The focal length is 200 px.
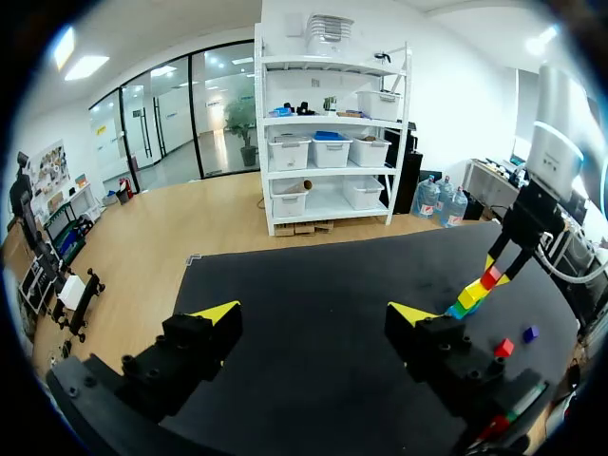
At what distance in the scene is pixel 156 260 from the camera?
1.338 m

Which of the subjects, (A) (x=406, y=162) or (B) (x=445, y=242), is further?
(A) (x=406, y=162)

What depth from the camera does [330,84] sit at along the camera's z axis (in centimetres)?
144.7

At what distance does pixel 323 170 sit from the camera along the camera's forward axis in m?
1.430

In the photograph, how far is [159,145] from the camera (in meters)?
2.478

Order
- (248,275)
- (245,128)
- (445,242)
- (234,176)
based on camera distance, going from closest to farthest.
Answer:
(248,275) → (445,242) → (245,128) → (234,176)

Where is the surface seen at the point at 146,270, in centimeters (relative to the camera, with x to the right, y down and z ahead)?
(-139.9, 31.9, 123.0)

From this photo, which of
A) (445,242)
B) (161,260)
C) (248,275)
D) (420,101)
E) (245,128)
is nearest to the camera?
(248,275)

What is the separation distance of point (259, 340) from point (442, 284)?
403 mm

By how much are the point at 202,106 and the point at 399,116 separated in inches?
104.35

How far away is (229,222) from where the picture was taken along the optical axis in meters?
1.835

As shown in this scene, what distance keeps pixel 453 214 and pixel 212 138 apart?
11.073 ft

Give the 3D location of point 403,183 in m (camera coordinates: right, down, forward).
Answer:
(0.896, -0.482, 1.803)

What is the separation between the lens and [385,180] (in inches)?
69.93

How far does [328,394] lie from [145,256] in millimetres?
1943

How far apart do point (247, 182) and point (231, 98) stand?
1.322m

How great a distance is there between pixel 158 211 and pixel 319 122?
222.4 cm

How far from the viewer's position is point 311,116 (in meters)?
1.236

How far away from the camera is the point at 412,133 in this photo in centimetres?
176.5

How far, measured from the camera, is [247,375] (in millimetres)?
237

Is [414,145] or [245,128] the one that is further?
[245,128]

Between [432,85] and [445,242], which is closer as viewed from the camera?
[445,242]

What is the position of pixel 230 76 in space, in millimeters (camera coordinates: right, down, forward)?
(-1160, -2191, 1992)
